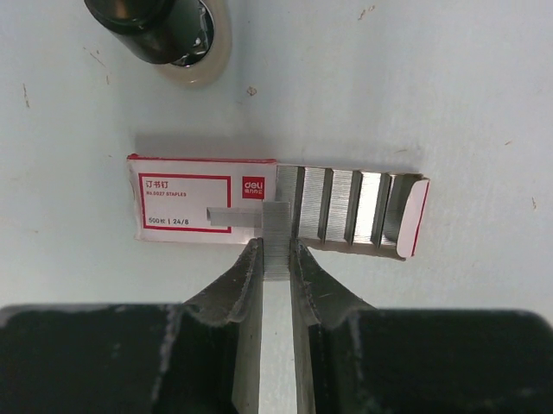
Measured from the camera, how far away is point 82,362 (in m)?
0.031

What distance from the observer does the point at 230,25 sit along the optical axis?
14.3cm

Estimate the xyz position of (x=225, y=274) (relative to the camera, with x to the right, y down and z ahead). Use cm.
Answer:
(-1.6, 2.0, 10.2)

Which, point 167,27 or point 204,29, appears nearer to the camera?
point 167,27

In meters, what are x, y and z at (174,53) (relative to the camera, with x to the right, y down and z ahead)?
(-0.031, -0.046, 0.099)

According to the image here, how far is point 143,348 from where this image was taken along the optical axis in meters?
0.031

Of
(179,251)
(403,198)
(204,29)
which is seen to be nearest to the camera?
(204,29)

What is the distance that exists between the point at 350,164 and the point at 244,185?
4.9 centimetres

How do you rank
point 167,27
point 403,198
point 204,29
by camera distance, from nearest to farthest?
point 167,27 < point 204,29 < point 403,198

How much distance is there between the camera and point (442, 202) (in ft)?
0.516

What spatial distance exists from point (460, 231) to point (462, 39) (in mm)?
85

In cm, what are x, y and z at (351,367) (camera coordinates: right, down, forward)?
(0.8, 1.9, 3.9)

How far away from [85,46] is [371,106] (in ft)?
0.428

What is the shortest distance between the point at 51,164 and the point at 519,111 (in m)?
0.218

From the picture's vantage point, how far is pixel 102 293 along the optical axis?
0.179 meters

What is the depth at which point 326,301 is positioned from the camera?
81mm

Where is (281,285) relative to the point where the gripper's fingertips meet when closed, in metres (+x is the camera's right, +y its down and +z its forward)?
(0.002, 0.022, 0.022)

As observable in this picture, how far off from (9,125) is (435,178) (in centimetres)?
20.3

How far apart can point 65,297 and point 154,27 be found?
0.516 feet

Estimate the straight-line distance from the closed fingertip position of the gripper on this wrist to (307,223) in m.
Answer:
0.019

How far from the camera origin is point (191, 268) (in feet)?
0.566

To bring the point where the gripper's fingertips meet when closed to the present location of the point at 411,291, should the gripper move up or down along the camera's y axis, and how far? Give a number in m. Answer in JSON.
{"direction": "down", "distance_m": 0.025}

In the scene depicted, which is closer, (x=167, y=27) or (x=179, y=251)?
(x=167, y=27)

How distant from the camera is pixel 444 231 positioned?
16.1 centimetres

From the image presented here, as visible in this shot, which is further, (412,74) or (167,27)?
(412,74)

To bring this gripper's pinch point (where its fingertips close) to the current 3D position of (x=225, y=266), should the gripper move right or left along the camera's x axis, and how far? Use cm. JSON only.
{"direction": "left", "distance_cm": 2.7}

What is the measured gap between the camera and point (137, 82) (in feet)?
0.497
